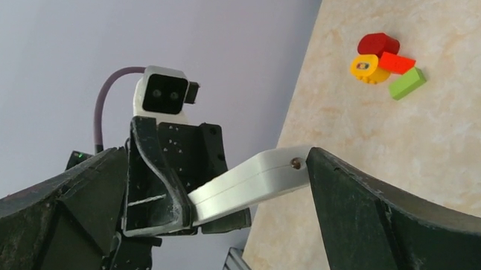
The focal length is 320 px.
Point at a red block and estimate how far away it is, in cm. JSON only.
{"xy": [377, 43], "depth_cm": 52.7}
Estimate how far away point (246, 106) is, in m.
0.808
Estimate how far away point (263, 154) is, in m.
0.145
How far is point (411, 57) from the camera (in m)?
0.497
